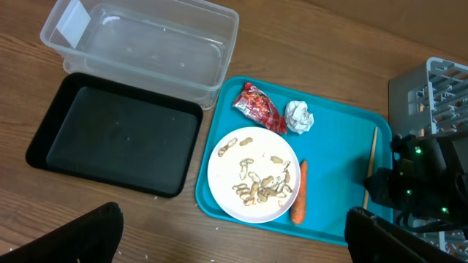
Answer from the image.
sideways alignment to the red snack wrapper at (x=252, y=102):
right by 37 millimetres
fingertips to the red snack wrapper at (x=252, y=102) along approach axis:
414 millimetres
